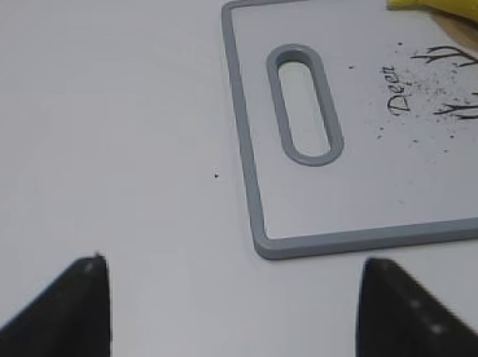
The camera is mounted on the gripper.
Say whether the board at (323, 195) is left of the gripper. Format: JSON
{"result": false}

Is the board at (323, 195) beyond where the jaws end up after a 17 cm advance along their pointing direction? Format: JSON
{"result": true}

